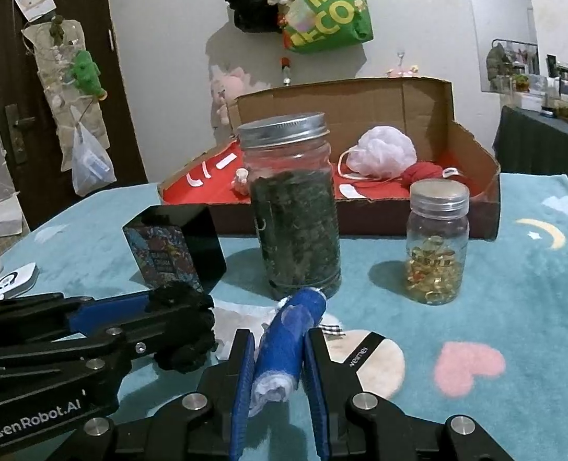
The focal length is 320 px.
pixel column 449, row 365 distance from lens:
154mm
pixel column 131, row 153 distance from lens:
1623mm
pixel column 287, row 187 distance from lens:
190mm
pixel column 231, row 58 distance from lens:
1307mm
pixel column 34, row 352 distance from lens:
82mm
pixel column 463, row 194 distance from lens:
176mm
